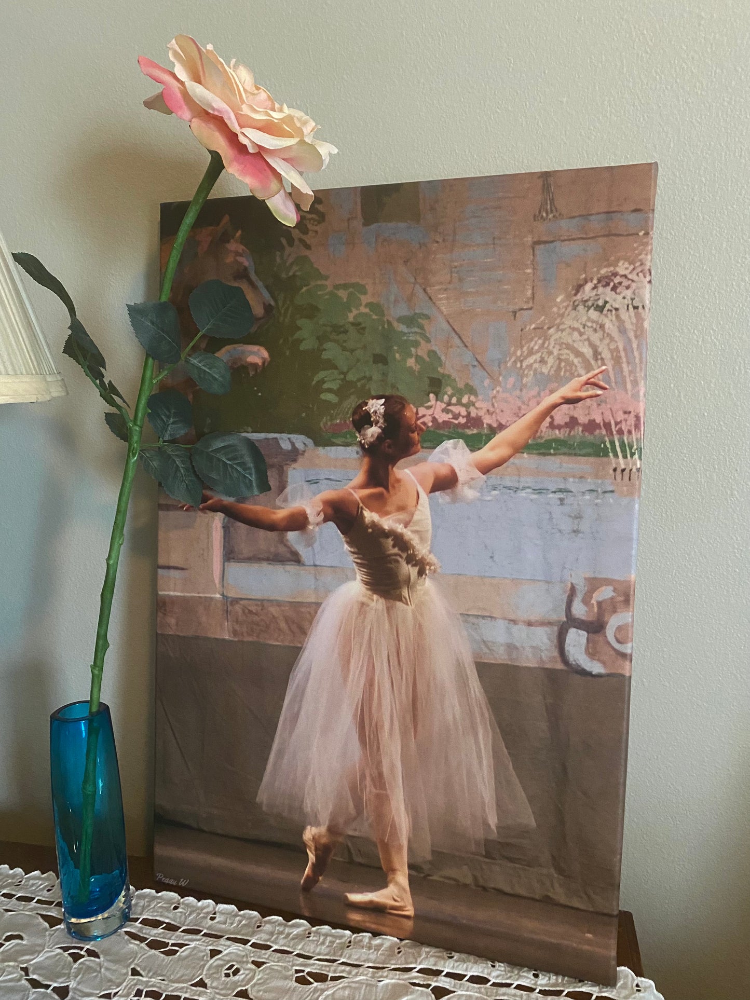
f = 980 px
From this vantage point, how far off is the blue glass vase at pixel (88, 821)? 31.1 inches.
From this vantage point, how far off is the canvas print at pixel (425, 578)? 31.4 inches.
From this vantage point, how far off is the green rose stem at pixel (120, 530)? 31.1 inches.
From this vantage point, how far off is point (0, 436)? 37.1 inches.
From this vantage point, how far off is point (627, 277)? 29.2 inches.
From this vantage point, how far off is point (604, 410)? 29.7 inches.
